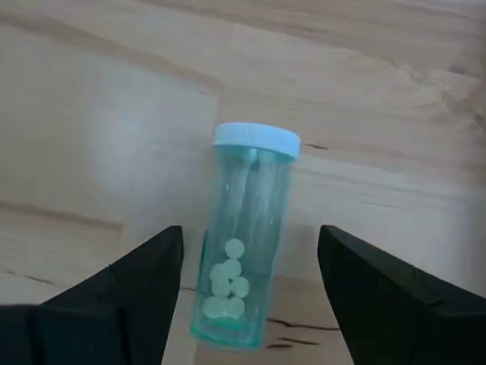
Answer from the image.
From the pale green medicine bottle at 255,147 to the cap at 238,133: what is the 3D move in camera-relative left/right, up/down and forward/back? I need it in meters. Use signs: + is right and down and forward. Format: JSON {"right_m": -0.005, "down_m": -0.004, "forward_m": 0.000}
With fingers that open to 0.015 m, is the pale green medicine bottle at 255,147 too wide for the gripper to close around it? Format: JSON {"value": true}
